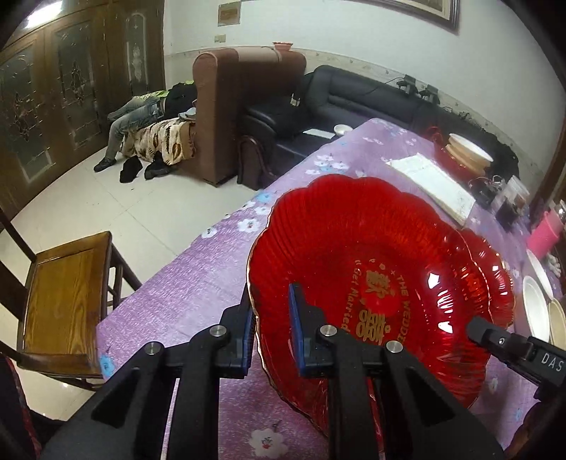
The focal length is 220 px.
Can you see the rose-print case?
No
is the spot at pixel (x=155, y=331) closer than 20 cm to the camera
Yes
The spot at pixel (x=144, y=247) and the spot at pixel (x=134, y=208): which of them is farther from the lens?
spot at pixel (x=134, y=208)
